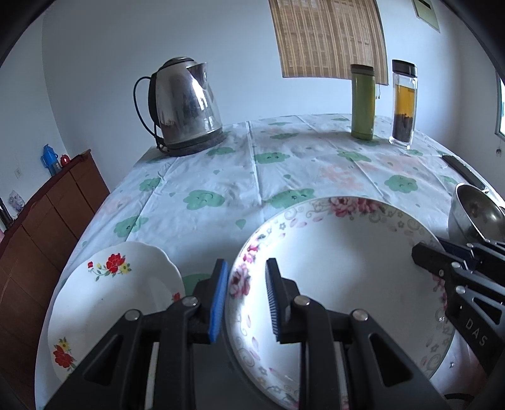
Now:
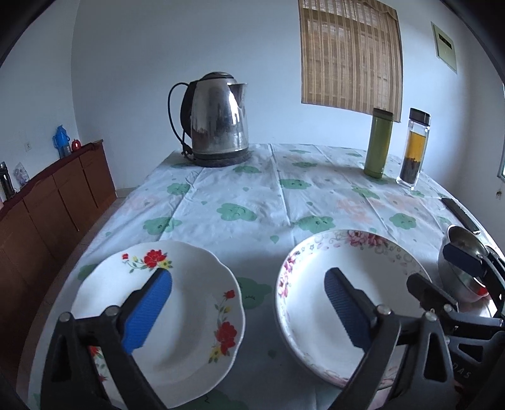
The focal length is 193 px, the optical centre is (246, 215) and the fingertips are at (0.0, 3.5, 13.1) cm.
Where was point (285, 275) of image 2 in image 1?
[243, 267]
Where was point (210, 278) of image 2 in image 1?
[163, 279]
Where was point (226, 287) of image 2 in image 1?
[174, 289]
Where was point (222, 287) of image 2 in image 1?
[171, 288]
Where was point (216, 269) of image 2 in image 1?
[166, 268]
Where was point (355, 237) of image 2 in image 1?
[340, 205]
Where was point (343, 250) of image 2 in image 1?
[327, 224]
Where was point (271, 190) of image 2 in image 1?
[244, 168]
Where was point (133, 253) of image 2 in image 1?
[96, 260]
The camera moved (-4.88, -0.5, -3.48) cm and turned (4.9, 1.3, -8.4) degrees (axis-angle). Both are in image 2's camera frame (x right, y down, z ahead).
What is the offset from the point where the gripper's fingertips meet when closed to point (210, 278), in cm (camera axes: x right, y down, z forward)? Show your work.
Same point in image 1: (163, 279)
Lens distortion: too large to triangulate
Estimated depth ≈ 17.5 cm
Right of the camera ≈ -3.4 cm
Down from the camera ≈ 6.0 cm
From the fingertips = (right, down, depth) − fingertips = (-3.4, 6.0, 17.5) − (0.0, 3.5, 13.1) = (-3.4, 2.5, 4.4) cm
If I closed now, would that point be between the fingertips? no
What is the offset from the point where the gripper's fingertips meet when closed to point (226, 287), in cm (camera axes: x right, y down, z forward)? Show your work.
Same point in image 1: (174, 289)
Lens distortion: too large to triangulate
Estimated depth ≈ 16.1 cm
Right of the camera ≈ -1.8 cm
Down from the camera ≈ 6.4 cm
From the fingertips = (right, down, depth) − fingertips = (-1.8, 6.4, 16.1) − (0.0, 3.5, 13.1) = (-1.8, 2.9, 3.0) cm
If I closed now, would that point be between the fingertips? no
